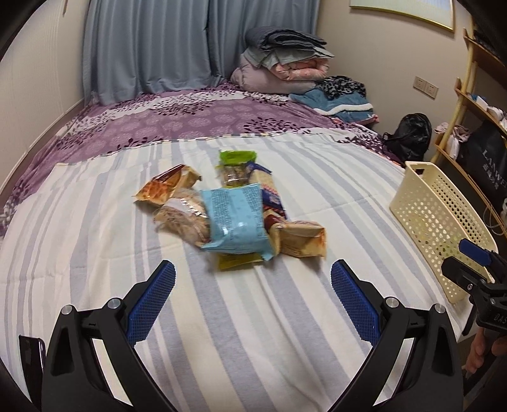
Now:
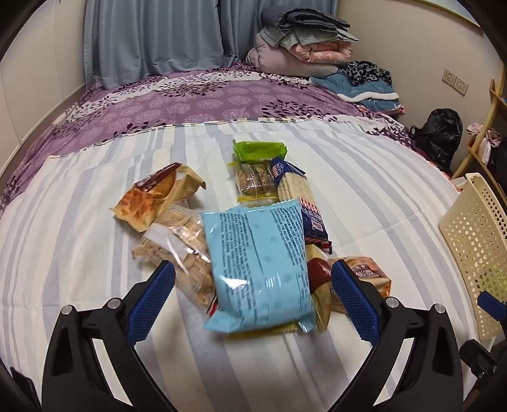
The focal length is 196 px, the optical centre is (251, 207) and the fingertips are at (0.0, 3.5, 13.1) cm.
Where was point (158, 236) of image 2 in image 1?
[174, 204]
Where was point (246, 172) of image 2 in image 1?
[228, 171]
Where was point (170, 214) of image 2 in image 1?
[180, 193]
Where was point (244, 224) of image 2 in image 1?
[226, 194]
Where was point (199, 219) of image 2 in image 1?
[199, 194]
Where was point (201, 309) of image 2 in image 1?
[200, 250]
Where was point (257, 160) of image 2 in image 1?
[236, 163]
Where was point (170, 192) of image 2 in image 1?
[178, 183]
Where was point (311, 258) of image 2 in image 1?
[267, 215]
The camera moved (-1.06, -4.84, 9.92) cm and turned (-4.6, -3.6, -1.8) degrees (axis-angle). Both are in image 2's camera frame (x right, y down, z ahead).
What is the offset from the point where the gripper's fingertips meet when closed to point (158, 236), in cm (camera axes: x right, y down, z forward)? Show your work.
Same point in image 1: (174, 204)
Lens distortion: small
Without the rotation = (174, 204) rotated by (4.6, 3.6, 1.8) degrees = (188, 186)
Disparity in y = 186 − 236 = -50 px
Pixels from centre = 186 − 207 = -21 px
Depth = (focal length × move down − pixels from centre × move ahead) ÷ disparity = (196 × (-4.84) − (-21) × 9.92) ÷ (-50) = (-948.64 − (-208.32)) ÷ (-50) = -740.32 ÷ (-50) = 14.8 cm
Right of the camera ≈ -7.7 cm
Down from the camera ≈ 2.4 cm
Offset = (right, down, depth) − fingertips = (-7.7, 2.4, 14.8) − (0.0, 3.5, 13.1) = (-7.7, -1.1, 1.7) cm
If I closed now, would that point be between the fingertips? no
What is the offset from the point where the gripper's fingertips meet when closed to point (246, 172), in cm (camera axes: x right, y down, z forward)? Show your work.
Same point in image 1: (228, 171)
Lens distortion: small
Without the rotation = (228, 171) rotated by (4.6, 3.6, 1.8) degrees = (242, 154)
Disparity in y = 154 − 172 = -18 px
Pixels from centre = 154 − 207 = -53 px
Depth = (focal length × move down − pixels from centre × move ahead) ÷ disparity = (196 × (-4.84) − (-53) × 9.92) ÷ (-18) = (-948.64 − (-525.76)) ÷ (-18) = -422.88 ÷ (-18) = 23.5 cm
Right of the camera = (x − centre x) × depth ÷ focal length = (246 − 251) × 23.5 ÷ 196 = -0.6 cm
Down from the camera = (y − centre y) × depth ÷ focal length = (172 − 207) × 23.5 ÷ 196 = -4.2 cm
Offset = (right, down, depth) − fingertips = (-0.6, -4.2, 23.5) − (0.0, 3.5, 13.1) = (-0.6, -7.7, 10.4) cm
If I closed now, would that point be between the fingertips? no
